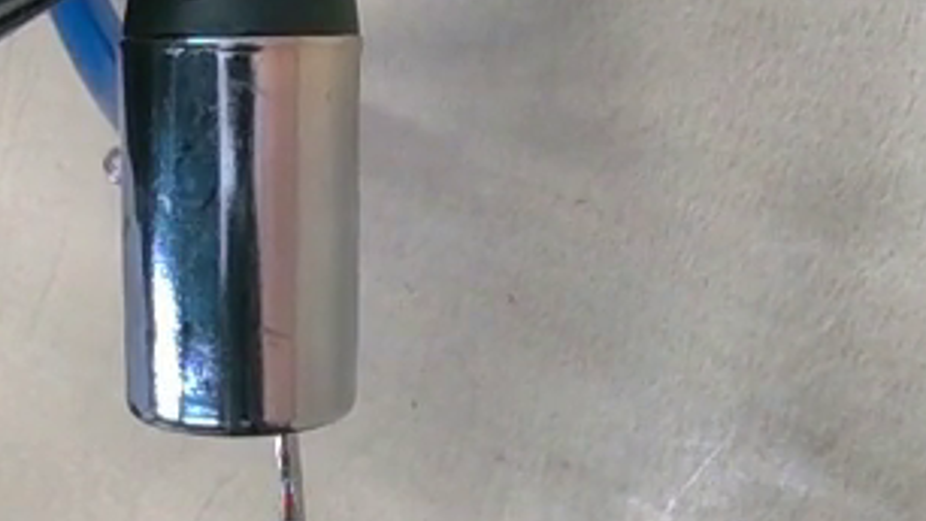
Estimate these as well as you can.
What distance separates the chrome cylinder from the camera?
0.124 meters
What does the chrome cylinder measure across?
0.023 meters
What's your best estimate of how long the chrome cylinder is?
0.038 meters
